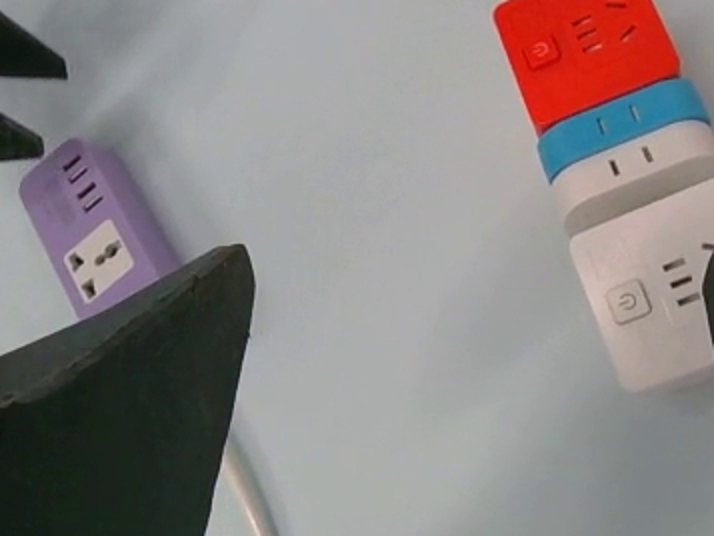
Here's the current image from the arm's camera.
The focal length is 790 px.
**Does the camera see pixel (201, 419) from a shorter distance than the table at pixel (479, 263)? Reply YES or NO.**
YES

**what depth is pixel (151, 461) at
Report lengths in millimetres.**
111

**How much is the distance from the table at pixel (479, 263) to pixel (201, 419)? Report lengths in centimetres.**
27.5

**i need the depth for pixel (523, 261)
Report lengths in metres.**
0.377

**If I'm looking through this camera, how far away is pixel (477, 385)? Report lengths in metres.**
0.367

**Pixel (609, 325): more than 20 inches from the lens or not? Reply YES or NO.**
NO

